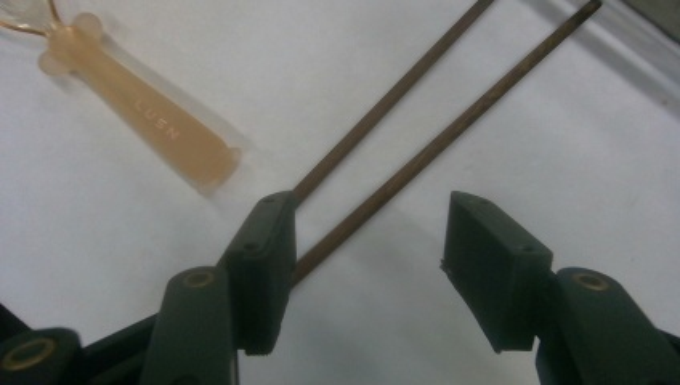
Input: distance point (504, 369) and point (651, 52)
Give it in centimeters.
Output: Close to 13.9 cm.
Input: What's the depth of point (651, 52) in this frame? Give it in centimeters.
Output: Approximately 13.9 cm.
Input: Along the viewing direction, how far away is point (393, 279)? Give it in centimeters.
Output: 13.2 cm or so.
Input: For the log: distance between point (234, 98) and point (393, 279)? Give it in centimeters.
Output: Somewhere around 9.3 cm.
Input: Please tell me the depth of point (582, 292) as seen from the camera. Give it in centimeters.
Output: That's 6.0 cm.
Input: How far is point (331, 332) from me, looking through this camera? Give it in centimeters.
Output: About 13.1 cm from the camera.
